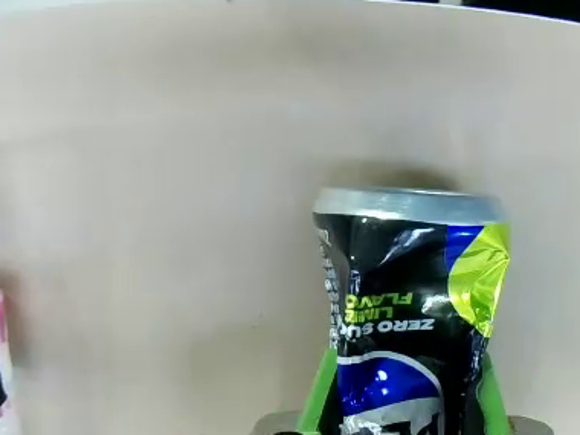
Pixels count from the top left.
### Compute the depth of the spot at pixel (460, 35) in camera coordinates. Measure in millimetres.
Maybe 159 millimetres.

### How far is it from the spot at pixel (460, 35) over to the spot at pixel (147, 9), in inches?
I'd say 3.9 inches.

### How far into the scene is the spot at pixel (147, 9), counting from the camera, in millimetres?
Depth: 166 millimetres.

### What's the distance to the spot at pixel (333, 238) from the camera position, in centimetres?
Maybe 12.3 centimetres.

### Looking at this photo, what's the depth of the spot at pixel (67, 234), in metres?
Roughly 0.177 metres from the viewpoint.

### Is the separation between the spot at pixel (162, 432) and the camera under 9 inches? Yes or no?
yes

